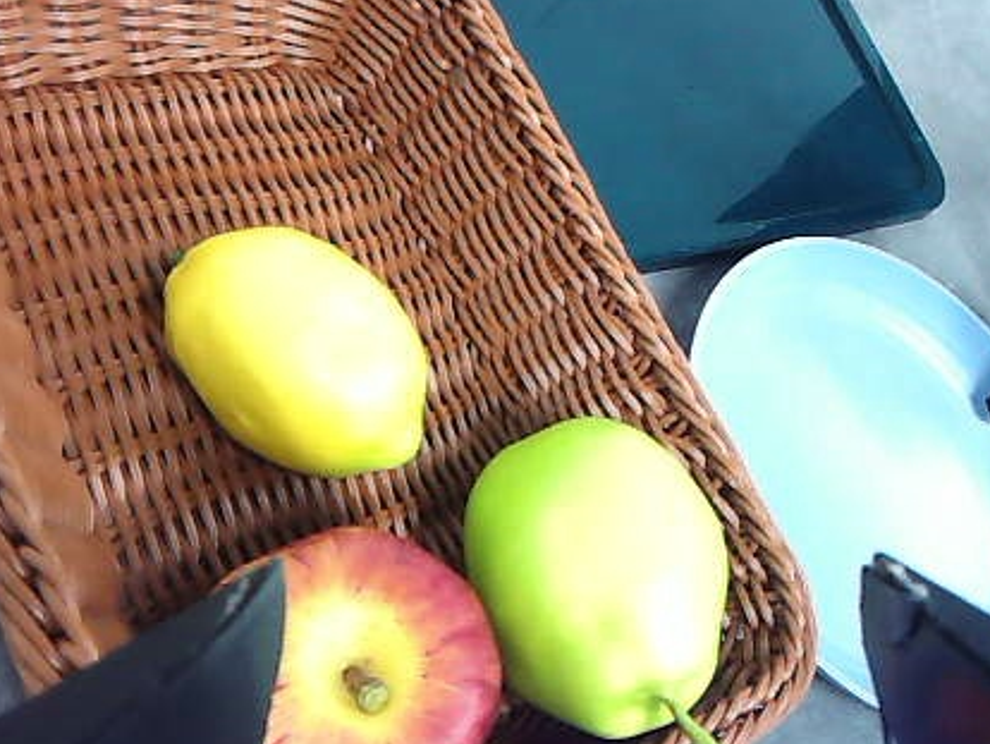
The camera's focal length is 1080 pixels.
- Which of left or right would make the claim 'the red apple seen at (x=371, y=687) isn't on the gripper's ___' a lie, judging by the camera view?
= left
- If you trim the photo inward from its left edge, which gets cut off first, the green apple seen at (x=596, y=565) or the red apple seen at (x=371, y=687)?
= the red apple
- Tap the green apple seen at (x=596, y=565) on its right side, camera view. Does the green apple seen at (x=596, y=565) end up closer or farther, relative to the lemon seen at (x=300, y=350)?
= closer
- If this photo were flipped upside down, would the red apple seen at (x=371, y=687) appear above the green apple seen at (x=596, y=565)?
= yes
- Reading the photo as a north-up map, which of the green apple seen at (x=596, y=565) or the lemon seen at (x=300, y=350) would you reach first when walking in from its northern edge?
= the lemon
